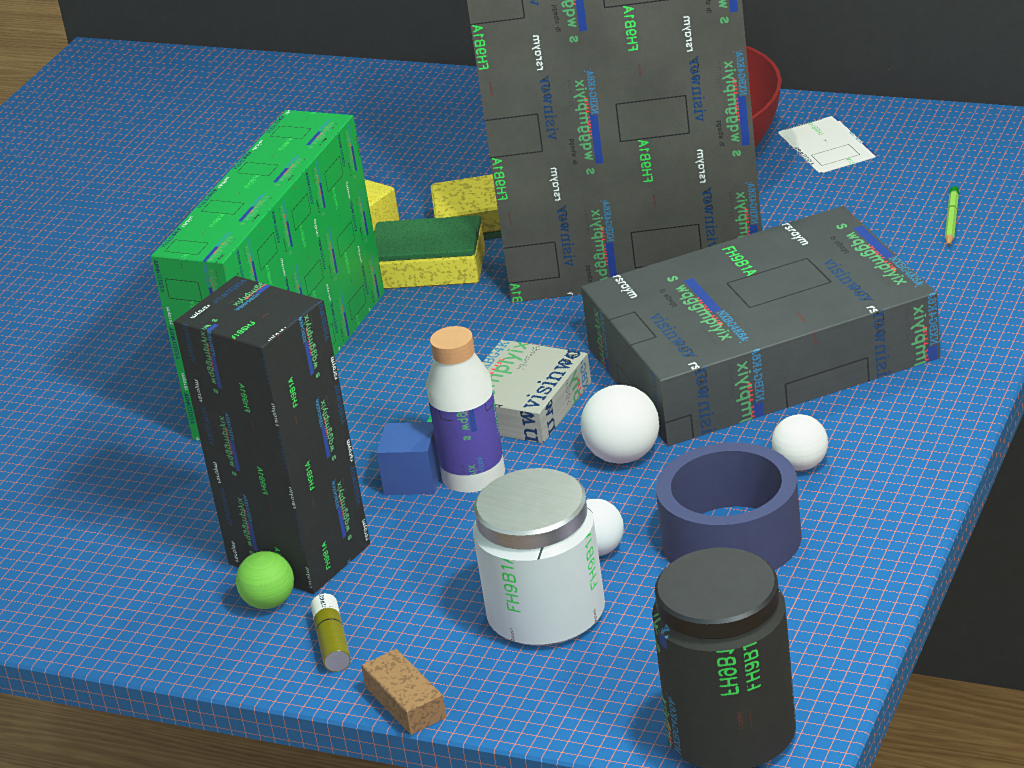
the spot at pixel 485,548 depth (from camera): 5.8 ft
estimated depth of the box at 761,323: 6.6 ft
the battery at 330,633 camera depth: 6.0 ft
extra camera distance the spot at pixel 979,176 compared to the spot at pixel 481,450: 1.0 ft
